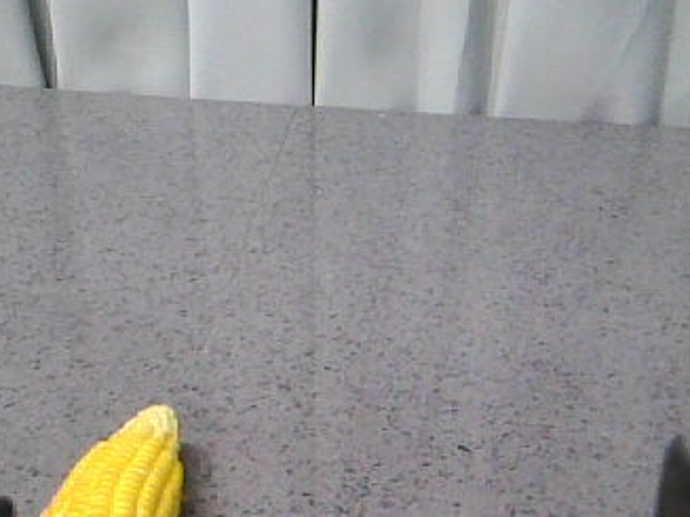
more distant: the surface at 602,442 or the surface at 171,180: the surface at 171,180
the surface at 279,79 camera distance: 29.0 in
the surface at 602,442 ↔ the surface at 171,180 distance: 12.6 in
lens-to-surface at 199,370 distance: 18.8 in
the surface at 416,197 camera range: 24.8 in
3D distance between the surface at 541,463 and the surface at 416,197: 9.3 in
depth to the surface at 541,463: 16.9 in
